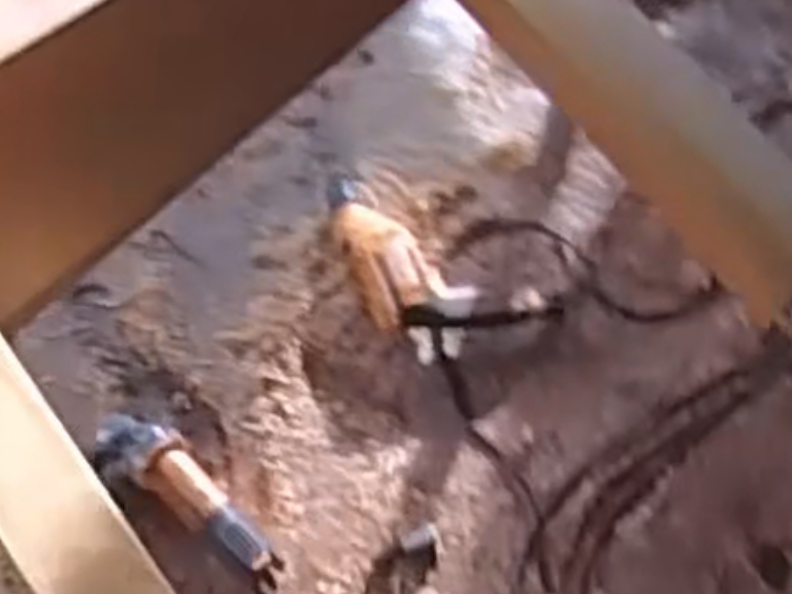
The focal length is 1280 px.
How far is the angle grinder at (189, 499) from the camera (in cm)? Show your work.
Opposite edges: (94, 439), (284, 567)
True size ~ 27.1 cm
Apparent size = sqrt((284 - 94)**2 + (567 - 439)**2) = 229 px
Depth = focal length * true size / apparent size = 1280 * 27.1 / 229 = 151.5 cm
